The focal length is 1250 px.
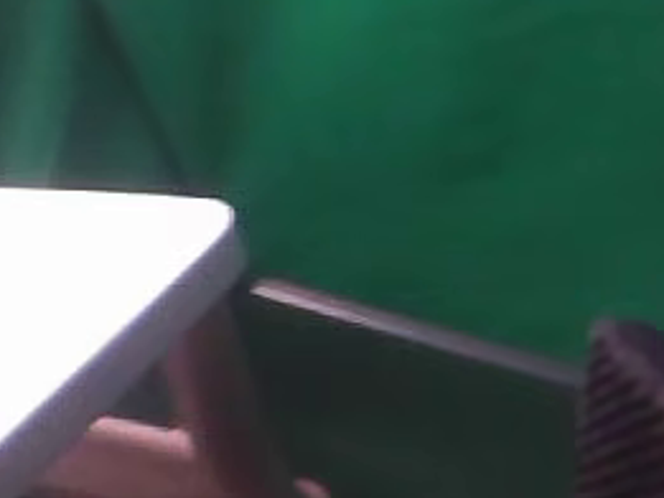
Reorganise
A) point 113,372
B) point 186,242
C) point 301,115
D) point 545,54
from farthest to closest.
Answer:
point 301,115 → point 545,54 → point 186,242 → point 113,372

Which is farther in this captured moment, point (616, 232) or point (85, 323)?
point (616, 232)

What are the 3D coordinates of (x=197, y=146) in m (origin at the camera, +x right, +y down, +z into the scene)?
(-0.064, -0.049, 0.595)

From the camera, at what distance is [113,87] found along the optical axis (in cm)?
59.6

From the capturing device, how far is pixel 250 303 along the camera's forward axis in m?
0.347

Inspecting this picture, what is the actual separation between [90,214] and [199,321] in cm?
5.3

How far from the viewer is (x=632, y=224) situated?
19.92 inches

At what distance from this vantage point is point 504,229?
0.537 metres

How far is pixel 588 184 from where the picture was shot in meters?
0.505

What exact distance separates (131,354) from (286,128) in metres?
0.267

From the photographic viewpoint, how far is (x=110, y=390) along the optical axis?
0.994 feet

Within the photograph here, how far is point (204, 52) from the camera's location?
1.835ft

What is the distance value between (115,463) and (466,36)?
216mm

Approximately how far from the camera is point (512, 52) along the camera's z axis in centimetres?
48.6

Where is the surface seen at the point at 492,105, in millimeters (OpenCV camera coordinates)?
(64, -58, 504)

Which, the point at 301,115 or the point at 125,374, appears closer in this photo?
the point at 125,374

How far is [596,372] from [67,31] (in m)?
0.497

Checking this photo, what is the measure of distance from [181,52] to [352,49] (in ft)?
0.298

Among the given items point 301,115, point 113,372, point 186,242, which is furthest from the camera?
point 301,115

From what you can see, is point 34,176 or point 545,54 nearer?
point 545,54

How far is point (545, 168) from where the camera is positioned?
1.674ft

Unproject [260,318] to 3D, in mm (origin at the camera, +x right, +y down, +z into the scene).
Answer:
(-20, 19, 349)

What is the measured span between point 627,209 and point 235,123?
180mm
